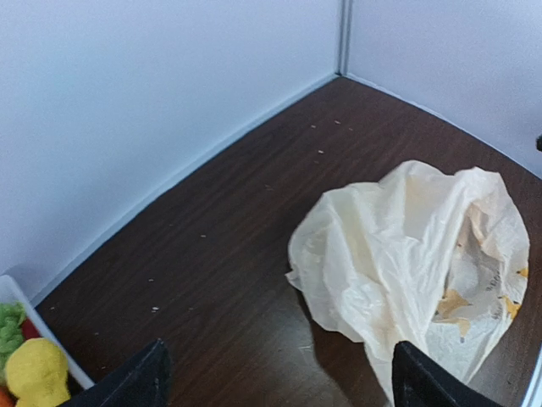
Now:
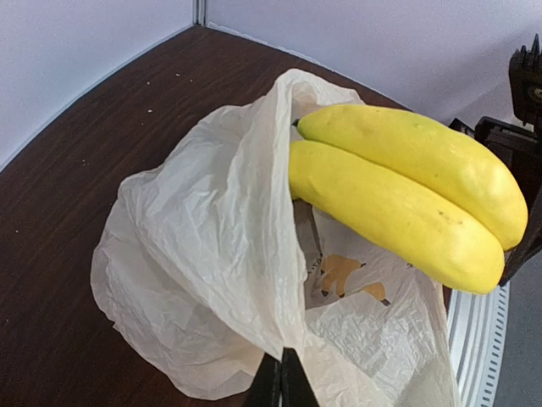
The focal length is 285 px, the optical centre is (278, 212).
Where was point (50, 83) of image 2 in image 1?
[226, 114]
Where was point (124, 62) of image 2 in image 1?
[285, 104]
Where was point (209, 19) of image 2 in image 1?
[349, 70]
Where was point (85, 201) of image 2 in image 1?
[275, 220]
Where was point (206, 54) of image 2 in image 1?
[356, 105]
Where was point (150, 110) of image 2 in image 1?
[321, 151]
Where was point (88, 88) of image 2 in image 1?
[256, 123]
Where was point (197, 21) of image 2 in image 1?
[339, 72]
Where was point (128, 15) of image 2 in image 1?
[289, 63]
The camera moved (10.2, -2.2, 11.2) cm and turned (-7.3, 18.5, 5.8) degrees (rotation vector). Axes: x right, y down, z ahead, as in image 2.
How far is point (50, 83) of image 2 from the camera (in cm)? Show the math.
Match in image 1: (226, 114)
Lens distortion: too large to triangulate
Depth by eye ≈ 35.7 cm
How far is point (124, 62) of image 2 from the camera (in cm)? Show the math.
Match in image 1: (285, 104)
Lens distortion: too large to triangulate
Depth by eye ≈ 48.5 cm
